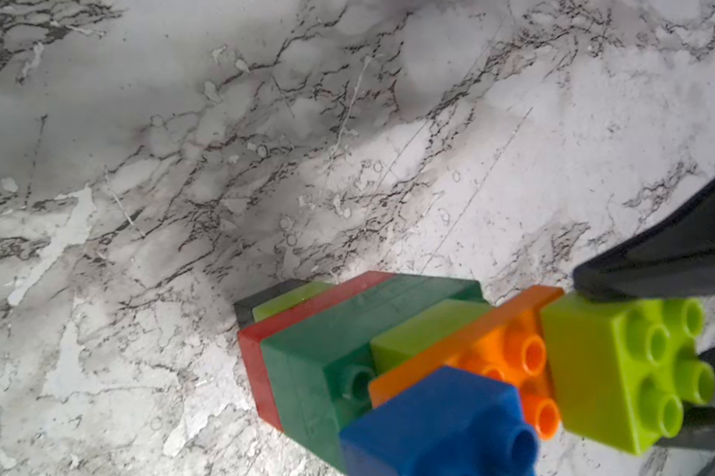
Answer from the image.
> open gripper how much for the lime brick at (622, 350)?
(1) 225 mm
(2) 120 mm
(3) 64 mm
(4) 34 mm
(4)
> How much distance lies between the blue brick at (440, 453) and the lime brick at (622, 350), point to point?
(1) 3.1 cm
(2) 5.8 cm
(2)
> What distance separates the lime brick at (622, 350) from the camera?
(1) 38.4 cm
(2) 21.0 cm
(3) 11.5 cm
(3)
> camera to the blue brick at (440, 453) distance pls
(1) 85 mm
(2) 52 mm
(1)
